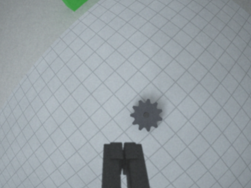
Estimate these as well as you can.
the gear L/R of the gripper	Right.
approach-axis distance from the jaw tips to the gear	7.0 centimetres.
